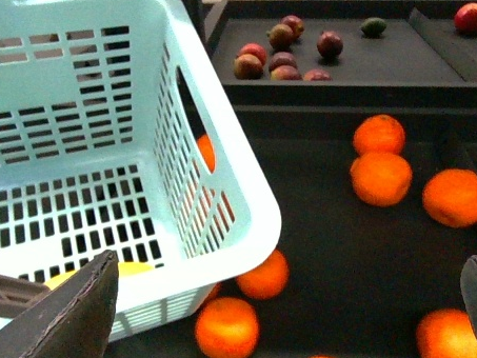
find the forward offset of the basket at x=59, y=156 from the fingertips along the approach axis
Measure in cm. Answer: Around 32.5 cm to go.
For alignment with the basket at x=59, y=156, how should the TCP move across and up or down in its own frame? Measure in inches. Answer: Move 8.7 in to the left and 5.5 in down.
